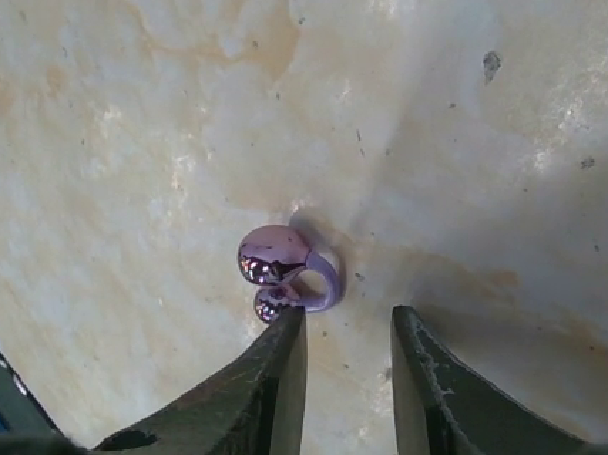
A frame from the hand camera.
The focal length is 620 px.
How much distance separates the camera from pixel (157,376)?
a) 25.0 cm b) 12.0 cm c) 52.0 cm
a
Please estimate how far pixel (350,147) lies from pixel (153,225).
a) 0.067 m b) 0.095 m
b
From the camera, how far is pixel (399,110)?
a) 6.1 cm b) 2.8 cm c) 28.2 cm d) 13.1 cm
d
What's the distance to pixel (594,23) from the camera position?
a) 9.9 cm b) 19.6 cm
a
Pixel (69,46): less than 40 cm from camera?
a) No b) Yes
b
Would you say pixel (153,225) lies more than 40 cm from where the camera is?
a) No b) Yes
a
